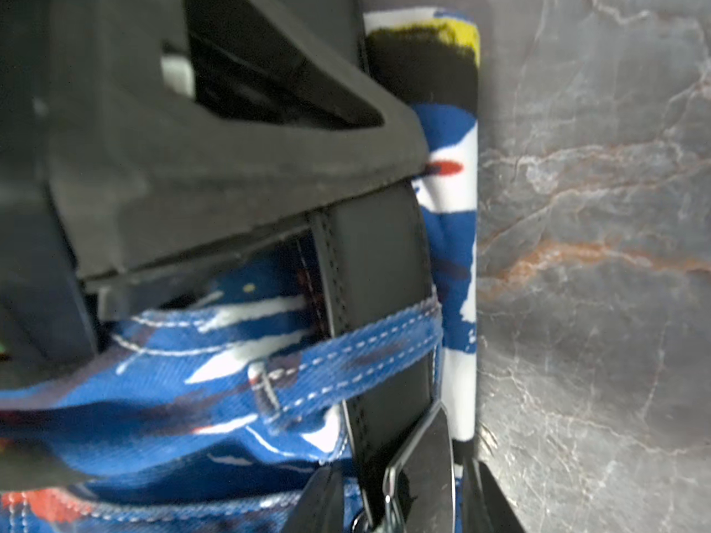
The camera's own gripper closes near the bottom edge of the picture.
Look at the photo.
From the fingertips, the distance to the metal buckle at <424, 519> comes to 0.011 m.
